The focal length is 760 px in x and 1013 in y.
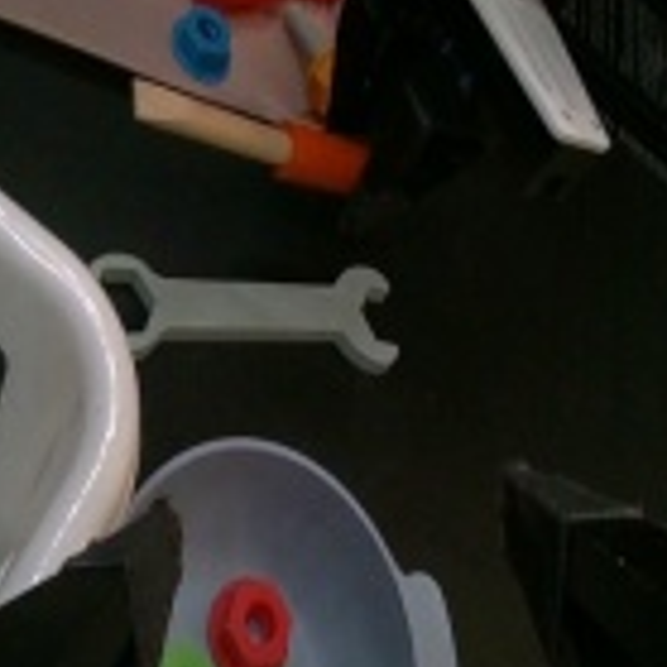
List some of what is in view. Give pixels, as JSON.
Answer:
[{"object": "wrench", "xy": [242, 304]}]

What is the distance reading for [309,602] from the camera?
1.054 feet

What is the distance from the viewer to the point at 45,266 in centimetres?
20.4

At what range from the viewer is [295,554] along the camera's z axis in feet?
1.049

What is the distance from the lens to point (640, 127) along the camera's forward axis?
24.87 inches

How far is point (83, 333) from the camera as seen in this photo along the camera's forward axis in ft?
0.667

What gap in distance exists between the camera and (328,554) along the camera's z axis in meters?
0.316
